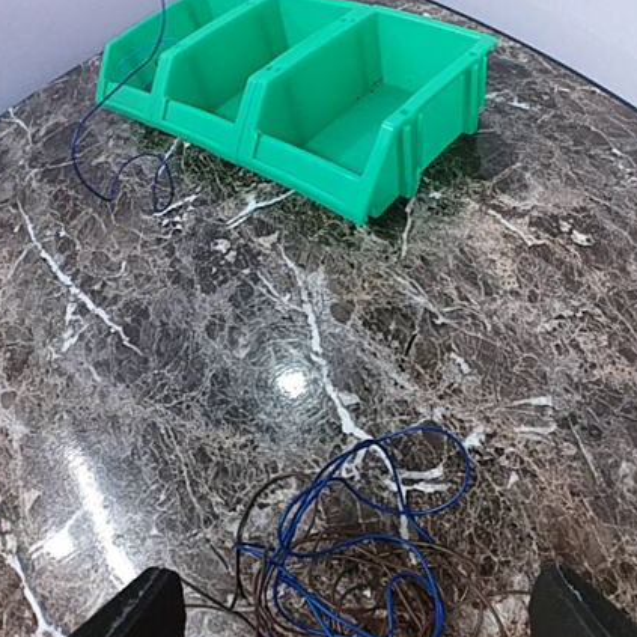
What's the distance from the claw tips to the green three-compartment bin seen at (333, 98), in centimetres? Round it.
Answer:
40 cm.
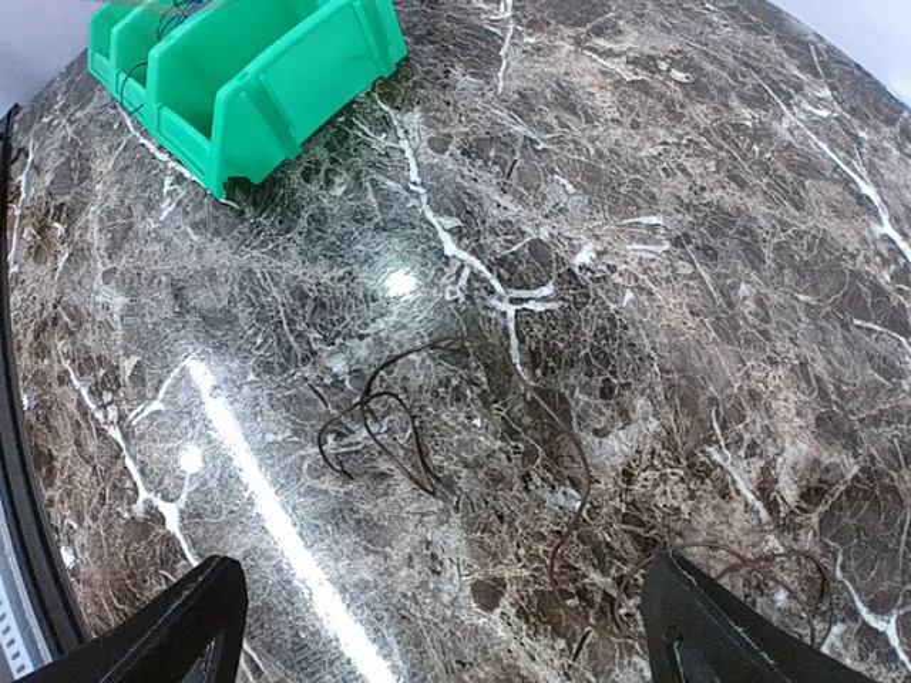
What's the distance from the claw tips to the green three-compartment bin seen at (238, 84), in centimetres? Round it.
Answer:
26 cm.
